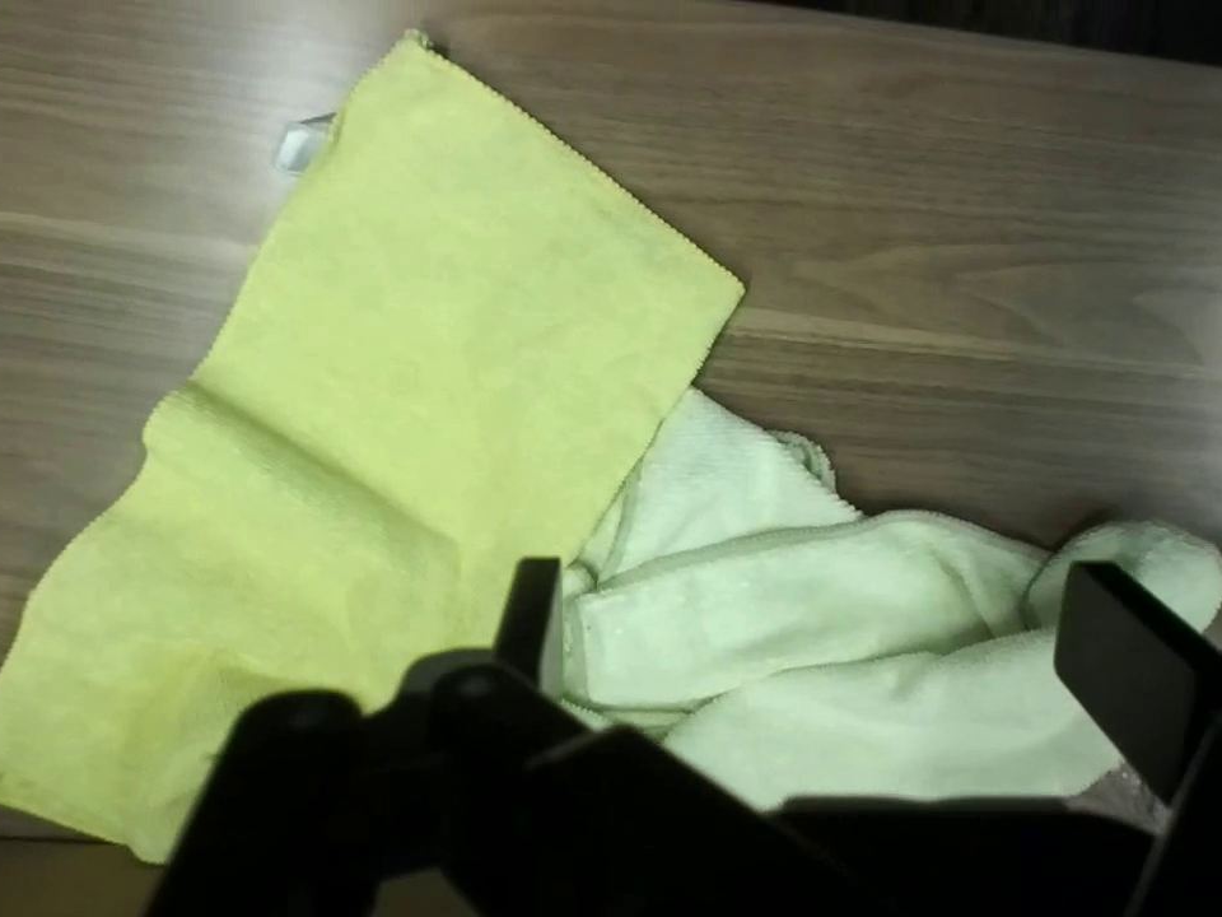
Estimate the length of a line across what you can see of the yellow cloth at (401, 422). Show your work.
True size ≈ 33.0 cm
Edge pixels: (131, 846), (574, 153)
Size in the image = √((574 − 131)² + (846 − 153)²) = 822 px
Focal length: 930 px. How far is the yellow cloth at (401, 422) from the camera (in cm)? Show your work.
Distance from the camera = focal length × true size / size in the image = 930 × 33.0 / 822 = 37.3 cm
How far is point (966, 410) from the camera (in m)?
0.362
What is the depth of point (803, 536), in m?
0.358
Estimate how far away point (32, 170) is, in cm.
34.6
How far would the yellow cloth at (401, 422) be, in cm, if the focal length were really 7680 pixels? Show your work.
Distance from the camera = focal length × true size / size in the image = 7680 × 33.0 / 822 = 308.3 cm
